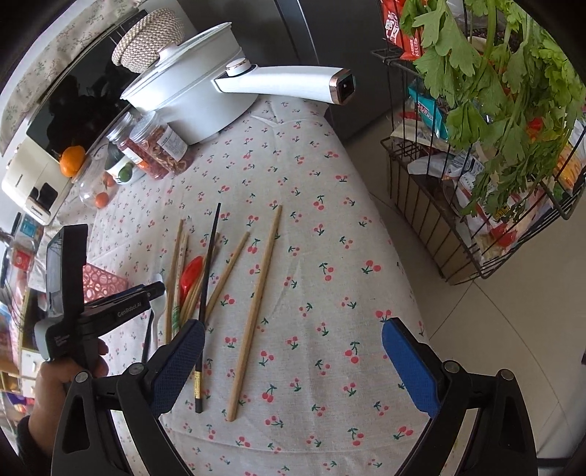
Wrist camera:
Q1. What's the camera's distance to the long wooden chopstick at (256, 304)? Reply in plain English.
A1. Along the camera's viewing axis, the long wooden chopstick at (256, 304) is 0.215 m out.

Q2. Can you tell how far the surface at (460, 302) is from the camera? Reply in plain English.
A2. Looking through the camera, the surface at (460, 302) is about 0.419 m away.

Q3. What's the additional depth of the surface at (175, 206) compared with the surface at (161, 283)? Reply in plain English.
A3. Along the viewing axis, the surface at (175, 206) lies beyond the surface at (161, 283) by 0.056 m.

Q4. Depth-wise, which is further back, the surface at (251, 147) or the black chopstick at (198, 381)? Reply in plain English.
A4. Of the two, the surface at (251, 147) and the black chopstick at (198, 381), the farther is the surface at (251, 147).

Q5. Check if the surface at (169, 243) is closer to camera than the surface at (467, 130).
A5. nope

